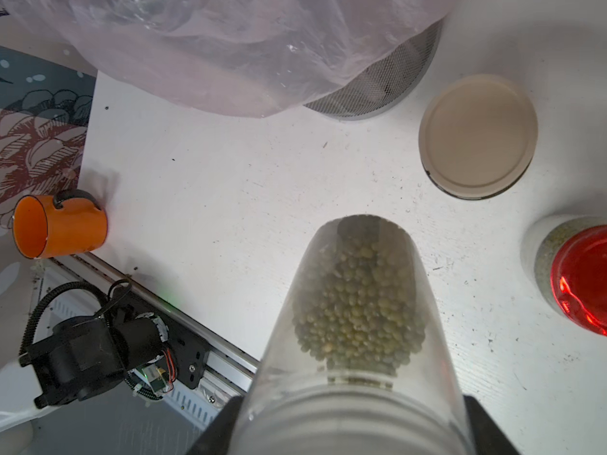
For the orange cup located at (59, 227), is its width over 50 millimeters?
yes

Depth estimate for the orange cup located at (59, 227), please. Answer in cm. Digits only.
46.7

